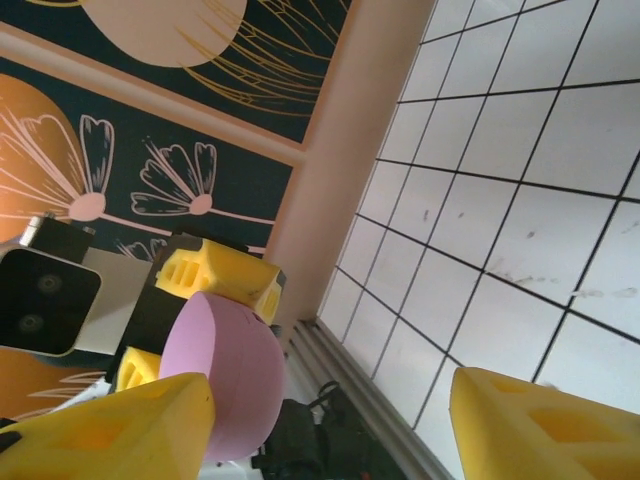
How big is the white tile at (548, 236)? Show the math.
Real size: about 9.5 cm
Edges: (527, 288), (567, 193)
Apparent size = sqrt((567 - 527)^2 + (288 - 193)^2) = 103 px
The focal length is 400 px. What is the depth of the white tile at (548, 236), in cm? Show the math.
Depth = focal length * real size / apparent size = 400 * 9.5 / 103 = 36.9 cm
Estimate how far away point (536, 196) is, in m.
0.388
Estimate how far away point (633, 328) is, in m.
0.289
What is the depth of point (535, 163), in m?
0.398
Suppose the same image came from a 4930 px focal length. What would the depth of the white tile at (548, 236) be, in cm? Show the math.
Depth = focal length * real size / apparent size = 4930 * 9.5 / 103 = 454.7 cm
